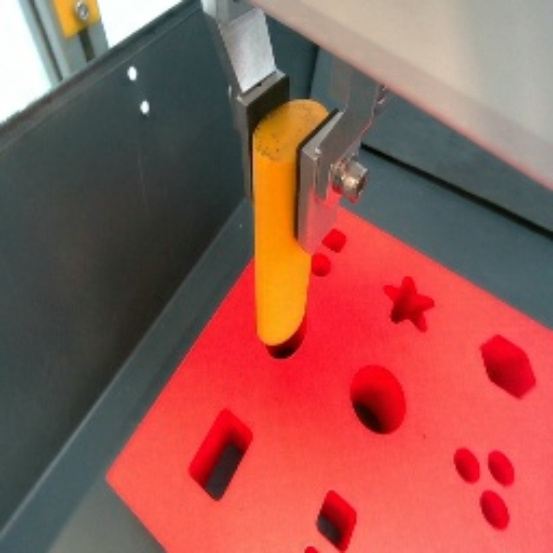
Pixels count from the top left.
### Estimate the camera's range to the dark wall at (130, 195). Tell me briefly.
25.4 centimetres.

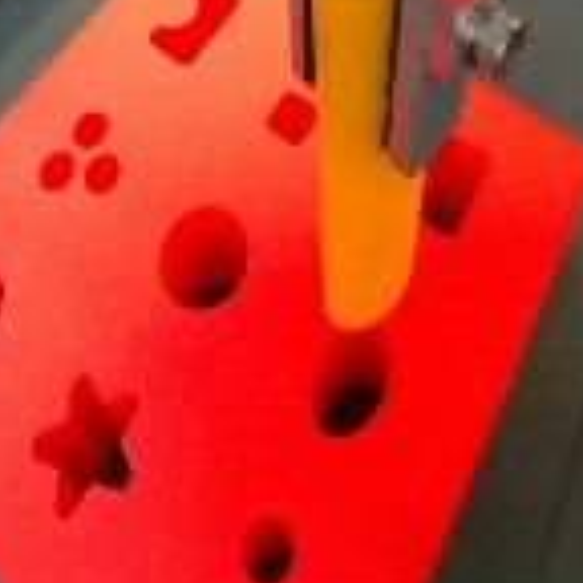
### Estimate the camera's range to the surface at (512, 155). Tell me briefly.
25.8 centimetres.

